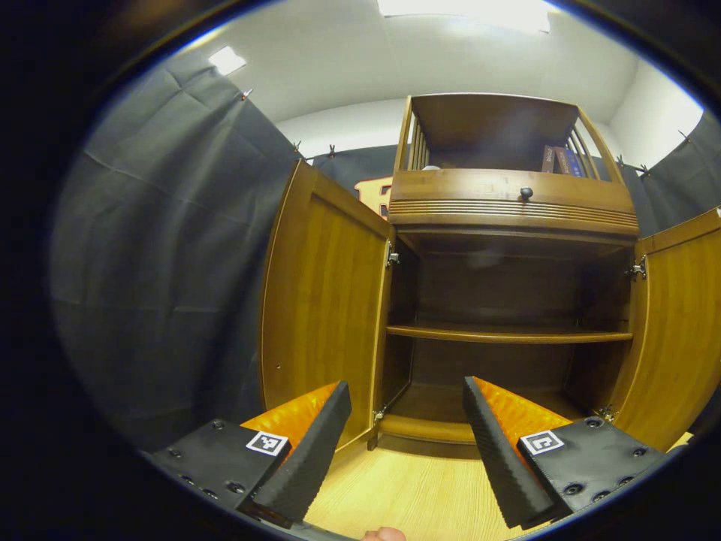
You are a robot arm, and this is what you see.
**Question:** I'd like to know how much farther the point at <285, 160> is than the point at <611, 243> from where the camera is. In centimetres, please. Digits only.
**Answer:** 84.5

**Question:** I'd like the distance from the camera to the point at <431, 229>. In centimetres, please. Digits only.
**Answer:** 46.5

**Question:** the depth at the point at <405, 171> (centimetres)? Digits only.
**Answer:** 52.0

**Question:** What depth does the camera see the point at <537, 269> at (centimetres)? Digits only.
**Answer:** 62.4

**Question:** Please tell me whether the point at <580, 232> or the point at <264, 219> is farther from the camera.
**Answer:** point at <264, 219>

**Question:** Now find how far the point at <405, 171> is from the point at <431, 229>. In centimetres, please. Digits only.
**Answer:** 18.6

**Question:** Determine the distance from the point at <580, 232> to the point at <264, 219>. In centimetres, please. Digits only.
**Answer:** 115.2

